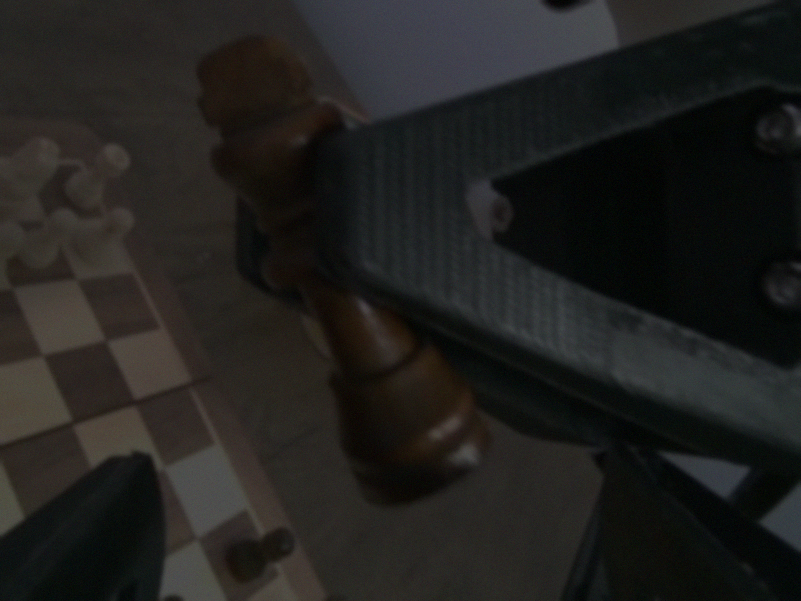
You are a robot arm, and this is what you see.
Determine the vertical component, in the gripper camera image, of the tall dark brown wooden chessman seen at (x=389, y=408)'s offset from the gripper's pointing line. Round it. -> Up: 2 cm
